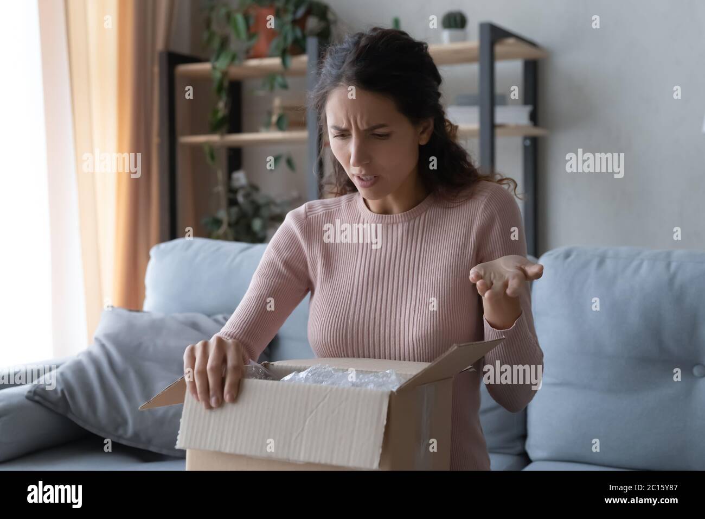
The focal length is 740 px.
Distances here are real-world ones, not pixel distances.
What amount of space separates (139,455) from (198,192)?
1797 millimetres

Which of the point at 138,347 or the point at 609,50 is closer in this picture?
the point at 138,347

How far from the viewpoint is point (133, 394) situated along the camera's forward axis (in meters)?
1.64

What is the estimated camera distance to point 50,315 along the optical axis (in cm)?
240

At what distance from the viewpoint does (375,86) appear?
1.13 m

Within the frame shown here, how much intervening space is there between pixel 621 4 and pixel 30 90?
200 centimetres

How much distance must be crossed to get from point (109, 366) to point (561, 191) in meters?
1.73

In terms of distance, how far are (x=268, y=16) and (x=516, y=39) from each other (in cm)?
95

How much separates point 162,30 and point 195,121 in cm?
45

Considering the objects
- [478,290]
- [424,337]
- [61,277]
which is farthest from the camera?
[61,277]

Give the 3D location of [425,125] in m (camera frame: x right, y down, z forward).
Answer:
(0.12, -0.22, 1.24)

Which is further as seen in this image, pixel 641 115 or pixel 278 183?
pixel 278 183

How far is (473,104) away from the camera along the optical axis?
252 cm

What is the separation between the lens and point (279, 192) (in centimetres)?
313

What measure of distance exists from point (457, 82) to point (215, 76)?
0.94 metres

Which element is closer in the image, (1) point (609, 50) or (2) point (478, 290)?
(2) point (478, 290)

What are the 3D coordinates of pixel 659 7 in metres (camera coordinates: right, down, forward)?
(1.04, -0.86, 2.50)

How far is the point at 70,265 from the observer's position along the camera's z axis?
2.51 metres

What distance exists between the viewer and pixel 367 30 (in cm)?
125

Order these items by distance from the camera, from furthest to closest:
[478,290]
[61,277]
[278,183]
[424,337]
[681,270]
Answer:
1. [278,183]
2. [61,277]
3. [681,270]
4. [424,337]
5. [478,290]

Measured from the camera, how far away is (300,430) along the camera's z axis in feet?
2.20

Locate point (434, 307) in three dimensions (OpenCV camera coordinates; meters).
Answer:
(0.13, 0.07, 1.13)

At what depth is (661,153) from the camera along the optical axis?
8.31 ft
